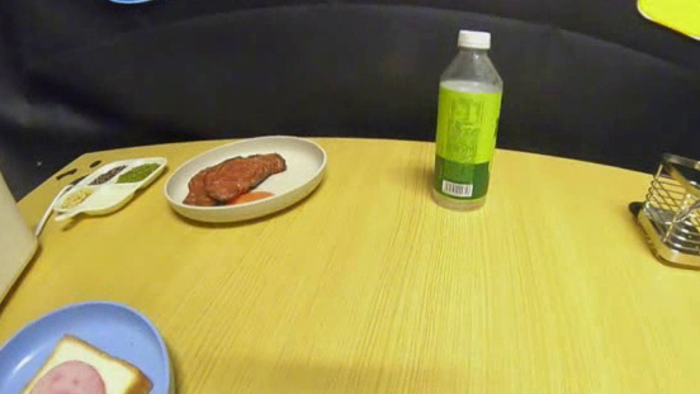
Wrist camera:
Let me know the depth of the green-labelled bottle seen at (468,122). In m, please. ~0.375m
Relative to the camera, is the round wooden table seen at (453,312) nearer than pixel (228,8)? yep
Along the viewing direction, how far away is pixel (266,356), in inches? ~10.4in
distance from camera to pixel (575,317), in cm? ~27.4cm
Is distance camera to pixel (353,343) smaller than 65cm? yep
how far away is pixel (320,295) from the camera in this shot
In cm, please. ~31.9cm
